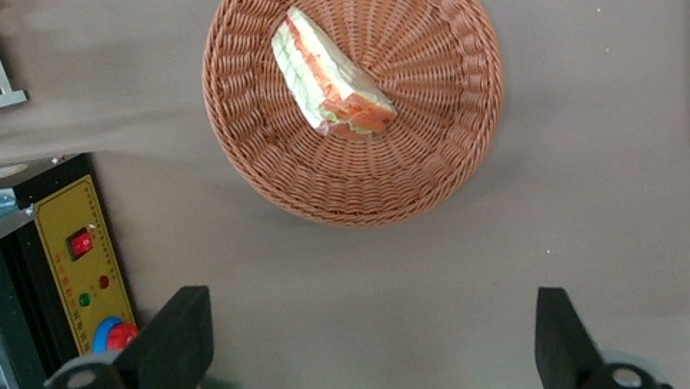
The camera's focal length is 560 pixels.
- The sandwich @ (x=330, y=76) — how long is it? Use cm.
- Somewhere around 13.9 centimetres.
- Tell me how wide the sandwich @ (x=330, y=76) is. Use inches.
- 2.5 inches
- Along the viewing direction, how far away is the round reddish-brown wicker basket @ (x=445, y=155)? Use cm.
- I'd estimate 58.0 centimetres.
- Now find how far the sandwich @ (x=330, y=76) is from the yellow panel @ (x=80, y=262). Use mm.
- About 337 millimetres apart.
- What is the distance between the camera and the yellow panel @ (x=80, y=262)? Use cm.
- Around 56.4 centimetres.
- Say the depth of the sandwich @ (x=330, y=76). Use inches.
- Roughly 18.9 inches.
